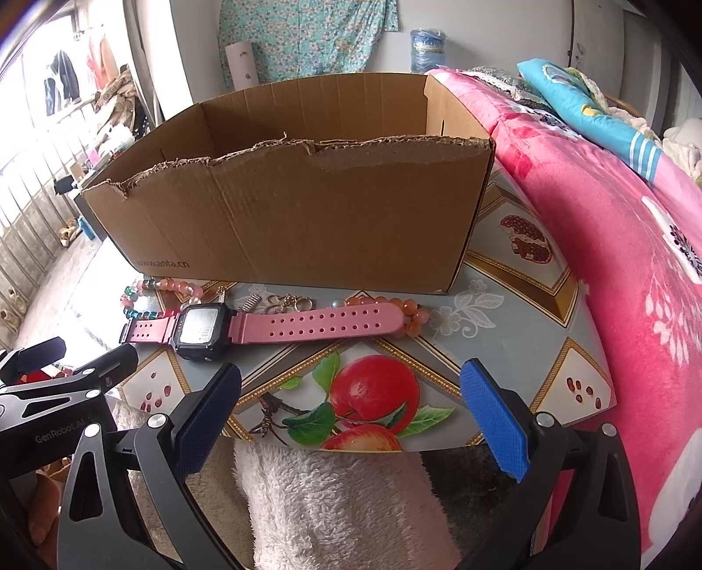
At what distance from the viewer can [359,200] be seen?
0.413ft

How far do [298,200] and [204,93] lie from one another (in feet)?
6.55

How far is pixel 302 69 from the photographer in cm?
151.9

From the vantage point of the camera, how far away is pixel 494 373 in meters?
0.14

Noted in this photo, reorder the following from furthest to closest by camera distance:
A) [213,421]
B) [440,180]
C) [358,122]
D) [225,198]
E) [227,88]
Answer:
[227,88] > [358,122] > [225,198] > [440,180] > [213,421]

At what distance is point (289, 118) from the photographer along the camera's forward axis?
11.50 inches

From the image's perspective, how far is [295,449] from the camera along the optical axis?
129 millimetres

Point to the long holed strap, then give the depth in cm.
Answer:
[325,327], 16.2 cm

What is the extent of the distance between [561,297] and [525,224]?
85mm

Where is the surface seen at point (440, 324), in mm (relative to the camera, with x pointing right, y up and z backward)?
(60, -23, -168)

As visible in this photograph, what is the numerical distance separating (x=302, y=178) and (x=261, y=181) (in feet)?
0.07

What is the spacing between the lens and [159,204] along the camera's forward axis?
13.9cm

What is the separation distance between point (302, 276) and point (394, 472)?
5.43 inches

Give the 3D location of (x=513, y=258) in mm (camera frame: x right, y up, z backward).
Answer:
(136, 25, -190)

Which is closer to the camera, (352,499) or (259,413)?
(352,499)

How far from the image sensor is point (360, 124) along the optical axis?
0.984 ft

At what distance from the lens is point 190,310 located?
0.17 metres

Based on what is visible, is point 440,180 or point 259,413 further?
point 259,413

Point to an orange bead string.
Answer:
[413, 316]
